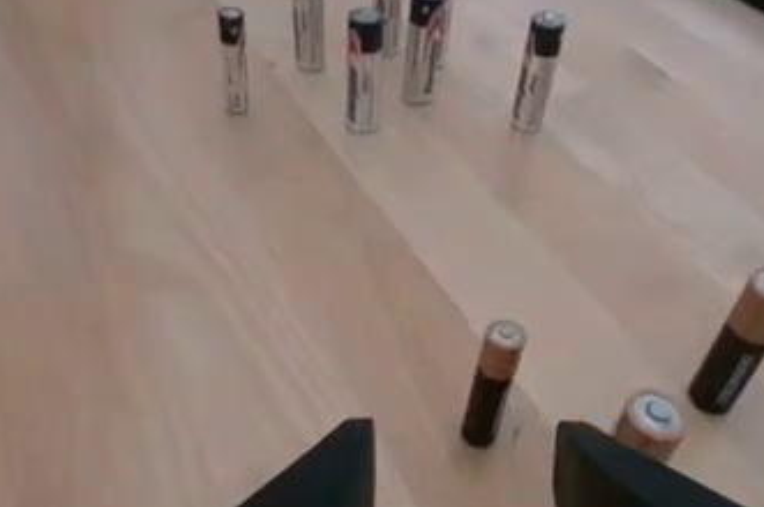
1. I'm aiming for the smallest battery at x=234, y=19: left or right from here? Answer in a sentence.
To bring the tool in line with the smallest battery at x=234, y=19, nudge it left.
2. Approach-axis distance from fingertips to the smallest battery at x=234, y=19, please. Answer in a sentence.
Counting only the direction the gripper points, the smallest battery at x=234, y=19 is ahead of the jaw tips by 21.3 cm.
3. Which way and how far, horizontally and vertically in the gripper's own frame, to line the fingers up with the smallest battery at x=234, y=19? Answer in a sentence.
The in-plane displacement from the gripper axis to the smallest battery at x=234, y=19 amounts to 7.5 cm to the left and 6.2 cm up.
